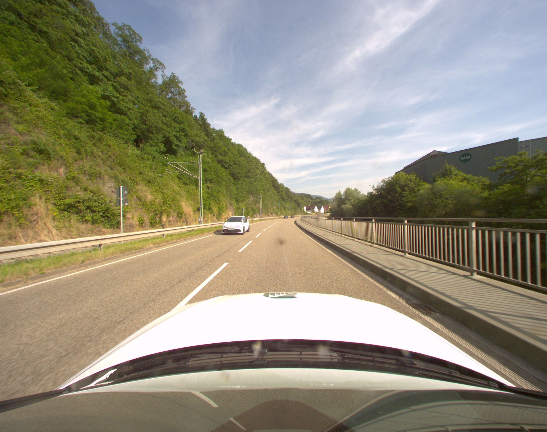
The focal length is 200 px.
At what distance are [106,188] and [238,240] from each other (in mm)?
16155

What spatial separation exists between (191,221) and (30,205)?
22.1 meters

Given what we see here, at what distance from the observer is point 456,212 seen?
28844 mm

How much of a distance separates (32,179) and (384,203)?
59184 mm

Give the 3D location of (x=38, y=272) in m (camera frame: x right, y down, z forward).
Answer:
(-6.04, 1.44, 5.17)

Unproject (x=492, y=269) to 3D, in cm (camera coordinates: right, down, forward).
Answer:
(420, 105, 399)

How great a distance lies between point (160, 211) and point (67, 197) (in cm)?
1173

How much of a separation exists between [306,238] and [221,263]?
801cm

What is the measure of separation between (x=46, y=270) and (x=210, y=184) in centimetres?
4638

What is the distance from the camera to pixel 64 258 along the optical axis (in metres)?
5.99

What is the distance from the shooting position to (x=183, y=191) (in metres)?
36.6

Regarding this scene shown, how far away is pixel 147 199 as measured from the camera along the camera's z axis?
83.2ft

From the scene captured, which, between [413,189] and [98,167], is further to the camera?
[413,189]

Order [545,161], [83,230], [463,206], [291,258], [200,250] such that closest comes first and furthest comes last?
[291,258], [200,250], [83,230], [545,161], [463,206]

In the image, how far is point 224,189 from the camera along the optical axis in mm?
53574

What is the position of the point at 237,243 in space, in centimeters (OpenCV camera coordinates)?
(-228, 159, 1163)

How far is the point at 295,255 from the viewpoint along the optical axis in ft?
25.6

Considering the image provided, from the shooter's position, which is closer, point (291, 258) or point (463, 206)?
point (291, 258)

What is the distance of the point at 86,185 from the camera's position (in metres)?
16.6

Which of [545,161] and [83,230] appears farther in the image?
[545,161]

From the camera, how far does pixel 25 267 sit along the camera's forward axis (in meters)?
5.11

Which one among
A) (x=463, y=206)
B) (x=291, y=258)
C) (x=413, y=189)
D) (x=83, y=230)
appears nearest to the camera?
(x=291, y=258)

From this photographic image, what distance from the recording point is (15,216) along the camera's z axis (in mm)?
11948
